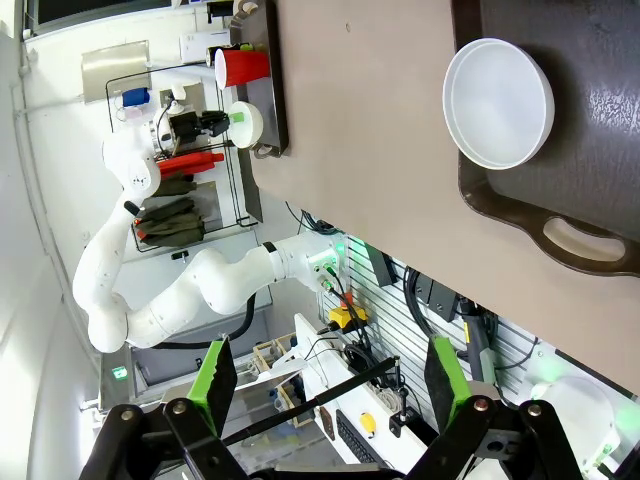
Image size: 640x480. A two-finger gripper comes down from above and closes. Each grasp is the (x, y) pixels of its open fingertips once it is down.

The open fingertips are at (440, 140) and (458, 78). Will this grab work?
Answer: No

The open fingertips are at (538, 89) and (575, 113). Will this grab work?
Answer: Yes

